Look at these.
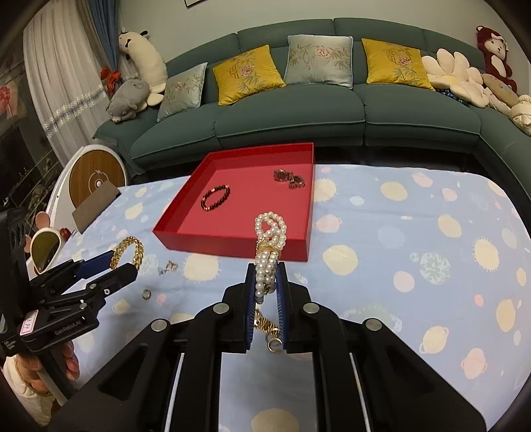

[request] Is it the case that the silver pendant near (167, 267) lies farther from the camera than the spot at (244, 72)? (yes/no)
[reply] No.
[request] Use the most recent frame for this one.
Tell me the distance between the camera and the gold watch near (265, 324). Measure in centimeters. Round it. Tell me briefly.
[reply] Around 20 centimeters.
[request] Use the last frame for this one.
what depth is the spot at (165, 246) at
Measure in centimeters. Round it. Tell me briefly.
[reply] About 32 centimeters.
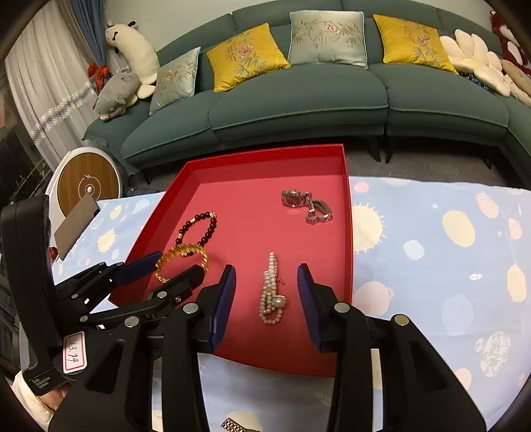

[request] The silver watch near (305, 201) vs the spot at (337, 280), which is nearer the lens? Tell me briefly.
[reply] The spot at (337, 280).
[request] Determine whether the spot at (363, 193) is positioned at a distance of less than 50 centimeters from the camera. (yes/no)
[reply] Yes.
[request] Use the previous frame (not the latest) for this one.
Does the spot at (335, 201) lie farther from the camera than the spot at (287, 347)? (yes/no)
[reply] Yes.
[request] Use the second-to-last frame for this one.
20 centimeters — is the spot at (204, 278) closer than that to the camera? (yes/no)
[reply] No.
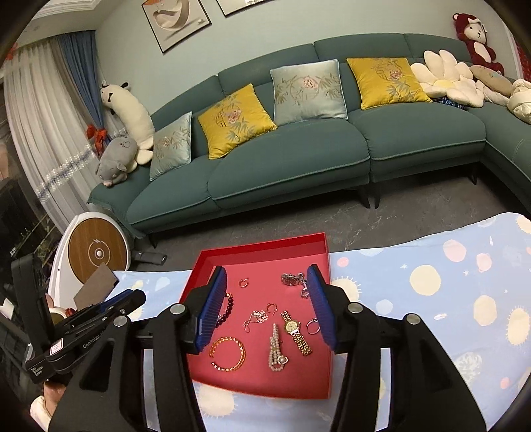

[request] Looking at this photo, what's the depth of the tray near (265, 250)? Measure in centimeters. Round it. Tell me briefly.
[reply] Estimated at 35 centimeters.
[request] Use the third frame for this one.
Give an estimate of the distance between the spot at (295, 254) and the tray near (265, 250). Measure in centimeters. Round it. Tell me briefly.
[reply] Somewhere around 5 centimeters.
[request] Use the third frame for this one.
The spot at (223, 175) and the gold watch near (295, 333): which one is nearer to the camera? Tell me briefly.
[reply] the gold watch near (295, 333)
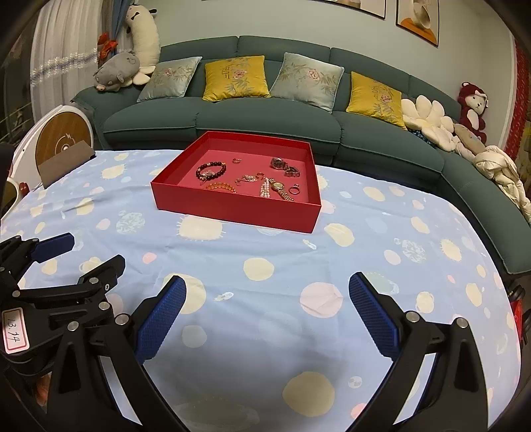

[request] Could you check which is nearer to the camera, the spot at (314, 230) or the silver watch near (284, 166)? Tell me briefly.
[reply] the spot at (314, 230)
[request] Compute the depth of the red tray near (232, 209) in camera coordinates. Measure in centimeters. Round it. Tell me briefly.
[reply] 27 centimeters.
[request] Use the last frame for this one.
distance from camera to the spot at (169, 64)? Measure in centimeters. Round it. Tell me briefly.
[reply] 108 centimeters, roughly.
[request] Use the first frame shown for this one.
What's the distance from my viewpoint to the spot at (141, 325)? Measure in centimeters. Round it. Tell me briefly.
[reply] Depth: 23 centimeters.
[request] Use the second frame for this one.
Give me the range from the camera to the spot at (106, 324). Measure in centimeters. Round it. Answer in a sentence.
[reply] I'd say 8 centimeters.
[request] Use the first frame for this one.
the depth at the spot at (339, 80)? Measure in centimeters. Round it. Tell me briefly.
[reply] About 91 centimeters.
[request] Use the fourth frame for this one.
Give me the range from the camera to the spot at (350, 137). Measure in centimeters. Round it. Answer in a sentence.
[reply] The camera is 85 centimeters from the spot at (350, 137).
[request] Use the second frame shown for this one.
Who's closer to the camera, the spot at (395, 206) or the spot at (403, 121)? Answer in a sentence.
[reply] Pretty sure it's the spot at (395, 206).
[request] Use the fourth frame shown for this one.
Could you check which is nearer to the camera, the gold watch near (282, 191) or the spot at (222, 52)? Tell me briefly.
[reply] The gold watch near (282, 191), by the look of it.
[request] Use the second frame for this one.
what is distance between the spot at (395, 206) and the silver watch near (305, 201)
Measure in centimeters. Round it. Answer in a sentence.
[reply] It comes to 11 centimeters.
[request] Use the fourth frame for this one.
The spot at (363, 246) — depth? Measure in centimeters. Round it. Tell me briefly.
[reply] Approximately 27 centimeters.
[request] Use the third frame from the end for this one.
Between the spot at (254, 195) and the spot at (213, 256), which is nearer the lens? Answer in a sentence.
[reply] Pretty sure it's the spot at (213, 256).
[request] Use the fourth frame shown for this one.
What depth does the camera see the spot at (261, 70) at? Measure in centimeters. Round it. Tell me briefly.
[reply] Maybe 112 centimeters.
